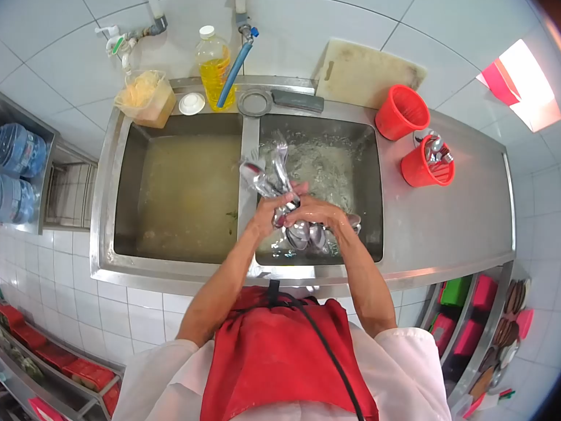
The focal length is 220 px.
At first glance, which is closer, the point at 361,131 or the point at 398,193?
the point at 398,193

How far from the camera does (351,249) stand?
1.422 feet

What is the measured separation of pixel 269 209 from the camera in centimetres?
47.5

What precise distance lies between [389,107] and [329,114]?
209 millimetres

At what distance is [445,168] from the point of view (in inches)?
22.79

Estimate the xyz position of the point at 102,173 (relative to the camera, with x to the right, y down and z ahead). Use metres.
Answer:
(-0.559, -0.121, 0.534)

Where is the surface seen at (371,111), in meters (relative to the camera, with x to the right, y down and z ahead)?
(0.333, -0.349, 0.696)

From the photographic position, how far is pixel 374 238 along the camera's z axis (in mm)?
699

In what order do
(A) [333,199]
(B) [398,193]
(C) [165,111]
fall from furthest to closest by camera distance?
(A) [333,199] > (B) [398,193] > (C) [165,111]

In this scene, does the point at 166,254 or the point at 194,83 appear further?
the point at 166,254

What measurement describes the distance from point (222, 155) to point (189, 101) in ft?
0.795

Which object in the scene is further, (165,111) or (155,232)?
(155,232)

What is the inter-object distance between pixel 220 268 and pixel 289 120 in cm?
54.6

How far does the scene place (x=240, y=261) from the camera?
44.5 centimetres

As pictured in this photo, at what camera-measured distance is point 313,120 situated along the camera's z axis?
2.468ft

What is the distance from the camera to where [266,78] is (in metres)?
0.658

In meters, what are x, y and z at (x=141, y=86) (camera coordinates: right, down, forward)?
(-0.386, -0.356, 0.470)

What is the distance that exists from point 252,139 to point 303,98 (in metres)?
0.218

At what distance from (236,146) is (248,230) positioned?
425 mm

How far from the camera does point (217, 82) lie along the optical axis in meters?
0.476

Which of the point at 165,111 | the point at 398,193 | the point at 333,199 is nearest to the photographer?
the point at 165,111

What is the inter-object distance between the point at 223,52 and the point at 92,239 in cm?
65.8

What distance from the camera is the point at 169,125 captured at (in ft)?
2.173
